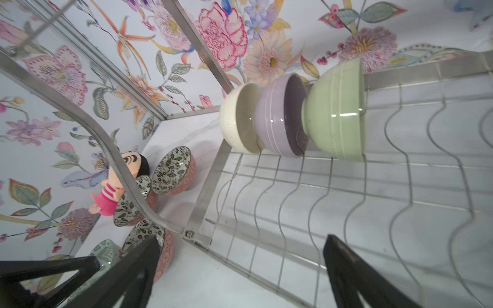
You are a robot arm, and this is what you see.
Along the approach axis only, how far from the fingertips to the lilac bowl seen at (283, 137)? Roughly 13.5 cm
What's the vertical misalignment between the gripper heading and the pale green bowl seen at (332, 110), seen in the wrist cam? Up 3.8 cm
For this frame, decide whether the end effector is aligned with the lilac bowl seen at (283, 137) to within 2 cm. No
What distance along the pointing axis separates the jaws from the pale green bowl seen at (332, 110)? Roughly 11.1 cm
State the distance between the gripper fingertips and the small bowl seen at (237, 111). Roughly 18.6 cm
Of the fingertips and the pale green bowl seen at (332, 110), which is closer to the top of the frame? The pale green bowl seen at (332, 110)
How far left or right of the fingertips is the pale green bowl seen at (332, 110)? Right 9.8 cm
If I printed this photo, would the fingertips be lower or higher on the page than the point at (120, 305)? Higher
